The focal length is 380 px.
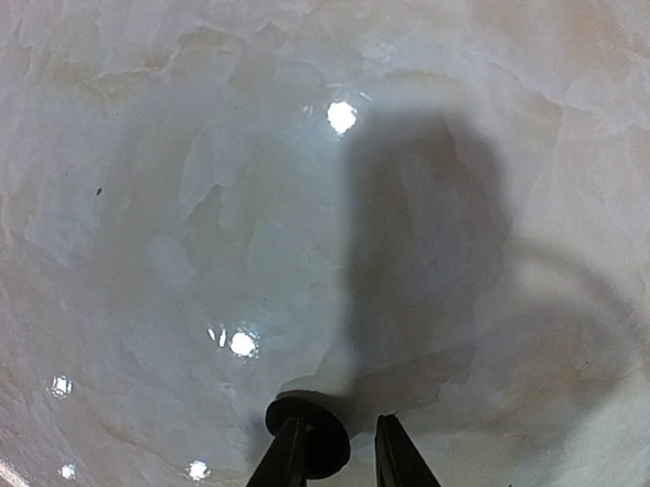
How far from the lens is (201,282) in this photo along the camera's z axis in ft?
0.330

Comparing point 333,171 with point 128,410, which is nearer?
point 333,171

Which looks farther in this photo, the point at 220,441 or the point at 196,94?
the point at 220,441

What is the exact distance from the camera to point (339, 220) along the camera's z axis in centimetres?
9.2

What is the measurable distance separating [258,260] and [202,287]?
19 mm

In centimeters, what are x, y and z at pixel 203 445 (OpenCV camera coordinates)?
(-4.3, 7.2, 11.6)

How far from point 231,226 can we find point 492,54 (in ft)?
0.260

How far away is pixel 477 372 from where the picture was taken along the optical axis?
0.096 m

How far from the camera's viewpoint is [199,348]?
10.6 centimetres

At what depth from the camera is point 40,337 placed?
11.8 centimetres

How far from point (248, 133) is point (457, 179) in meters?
0.052

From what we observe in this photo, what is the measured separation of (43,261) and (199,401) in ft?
0.246

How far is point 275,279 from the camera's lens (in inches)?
3.83

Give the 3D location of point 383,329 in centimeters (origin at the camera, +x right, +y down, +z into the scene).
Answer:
(1.5, 2.3, 9.6)

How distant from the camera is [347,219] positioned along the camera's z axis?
9.1 centimetres

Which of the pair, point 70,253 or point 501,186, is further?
point 70,253

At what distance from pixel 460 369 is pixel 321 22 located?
0.098 m

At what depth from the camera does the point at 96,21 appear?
8.8cm

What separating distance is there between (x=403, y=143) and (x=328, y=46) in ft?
0.099

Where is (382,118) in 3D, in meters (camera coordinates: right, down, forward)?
(0.013, -0.029, 0.085)

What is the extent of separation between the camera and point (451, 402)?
99mm
